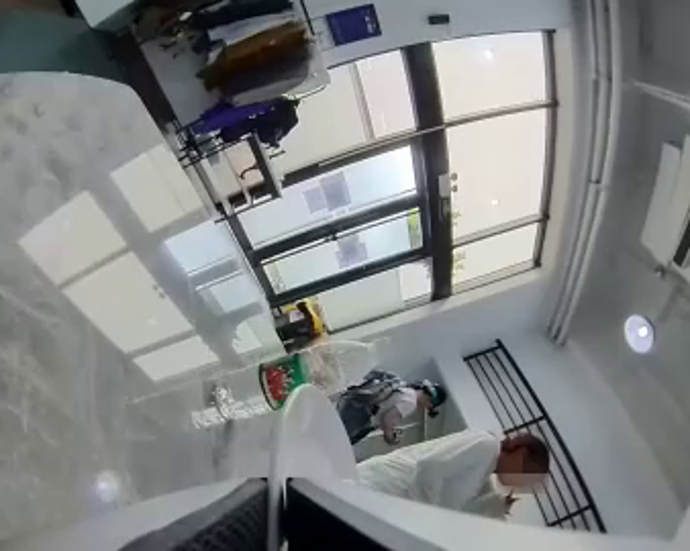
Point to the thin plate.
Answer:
(317, 439)

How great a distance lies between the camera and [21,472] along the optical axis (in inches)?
3.23

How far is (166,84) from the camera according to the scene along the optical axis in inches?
88.73

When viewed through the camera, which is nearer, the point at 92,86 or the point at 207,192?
the point at 92,86

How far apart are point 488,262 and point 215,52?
4.559m

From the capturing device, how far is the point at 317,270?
420.3 centimetres

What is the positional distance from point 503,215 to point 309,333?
3298 millimetres

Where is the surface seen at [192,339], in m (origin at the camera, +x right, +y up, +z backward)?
(-0.185, -0.077, -0.341)

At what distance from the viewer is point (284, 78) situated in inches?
93.58

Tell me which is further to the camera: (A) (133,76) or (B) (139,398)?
(A) (133,76)

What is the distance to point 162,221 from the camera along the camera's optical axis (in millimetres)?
365

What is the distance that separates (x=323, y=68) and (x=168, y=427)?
3.046m

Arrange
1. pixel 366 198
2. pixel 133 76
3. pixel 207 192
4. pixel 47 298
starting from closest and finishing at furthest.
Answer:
pixel 47 298 → pixel 133 76 → pixel 207 192 → pixel 366 198

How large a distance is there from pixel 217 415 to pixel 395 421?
2170 mm

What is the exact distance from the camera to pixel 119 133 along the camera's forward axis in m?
0.319

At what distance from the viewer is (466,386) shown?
4.932 metres

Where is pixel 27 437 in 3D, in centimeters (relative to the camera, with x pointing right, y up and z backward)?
(-16.8, -8.4, -9.6)

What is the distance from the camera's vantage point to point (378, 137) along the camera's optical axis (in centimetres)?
348.9
